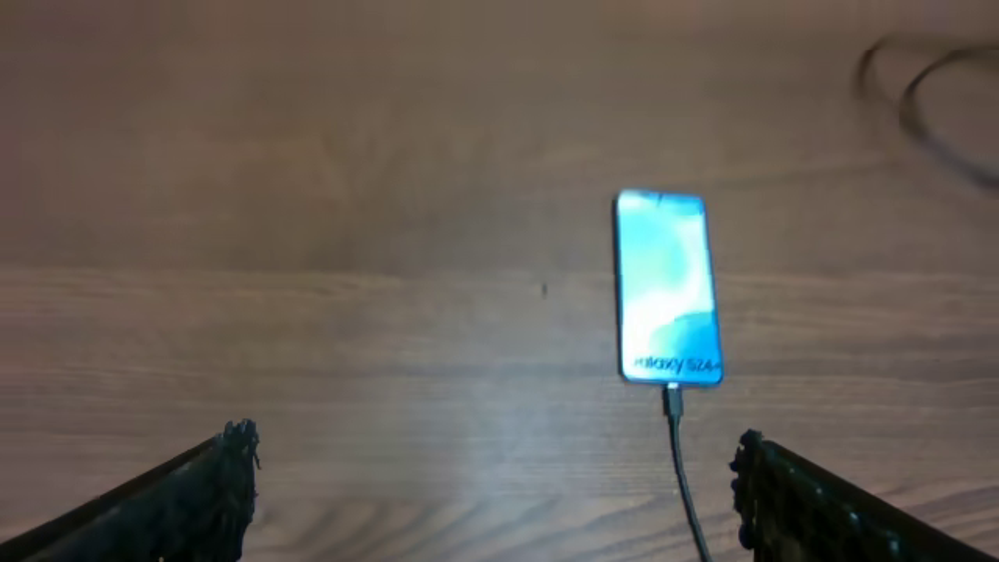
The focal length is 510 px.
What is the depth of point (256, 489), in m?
0.320
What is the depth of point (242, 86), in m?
0.439
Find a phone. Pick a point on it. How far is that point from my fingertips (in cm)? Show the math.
Where the fingertips would meet: pixel (495, 461), depth: about 9.5 cm
Phone: pixel (667, 319), depth: about 38.1 cm
Forward = object depth - fingertip depth = 38.1 - 9.5 = 28.6 cm
Right of the fingertips: about 12.6 cm
Down from the fingertips: about -0.6 cm
Straight-line distance = sqrt(forward^2 + right^2 + down^2) = sqrt(28.6^2 + 12.6^2 + (-0.6)^2) = 31.3 cm
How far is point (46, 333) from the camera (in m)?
0.344
